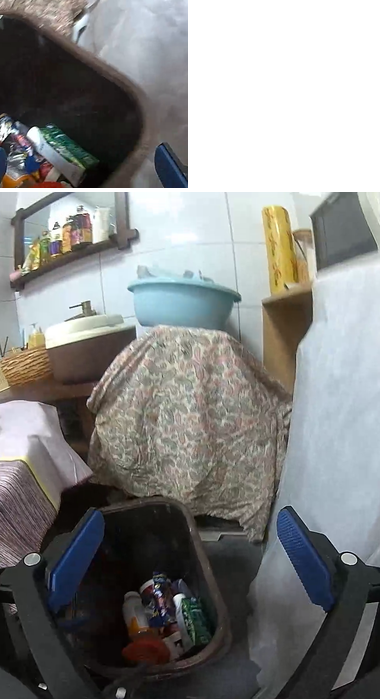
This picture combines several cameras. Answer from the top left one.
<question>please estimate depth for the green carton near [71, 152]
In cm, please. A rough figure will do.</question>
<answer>39 cm</answer>
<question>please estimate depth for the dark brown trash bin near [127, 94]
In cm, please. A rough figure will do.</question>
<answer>26 cm</answer>
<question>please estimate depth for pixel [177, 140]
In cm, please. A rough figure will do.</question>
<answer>37 cm</answer>
